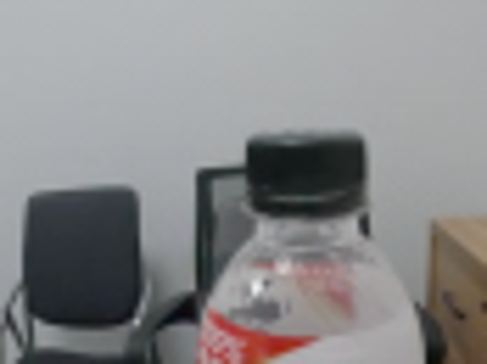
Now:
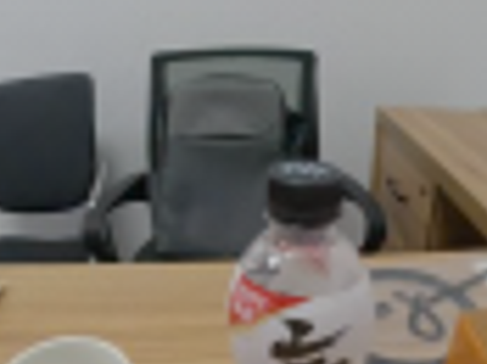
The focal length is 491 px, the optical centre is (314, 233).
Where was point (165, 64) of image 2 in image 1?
[210, 181]
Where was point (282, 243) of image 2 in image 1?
moved
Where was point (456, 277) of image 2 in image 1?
out of view
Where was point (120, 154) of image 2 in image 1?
[166, 272]
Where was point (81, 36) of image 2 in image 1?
[124, 149]
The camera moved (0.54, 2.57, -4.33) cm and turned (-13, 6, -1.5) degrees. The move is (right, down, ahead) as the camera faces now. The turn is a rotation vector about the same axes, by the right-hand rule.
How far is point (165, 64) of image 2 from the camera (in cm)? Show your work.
Same point in image 1: (210, 181)
Lens distortion: too large to triangulate
Depth by eye ≈ 112.3 cm
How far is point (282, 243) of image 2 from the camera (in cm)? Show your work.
Same point in image 1: it moved, so can't triangulate
Depth by eye ≈ 19.5 cm
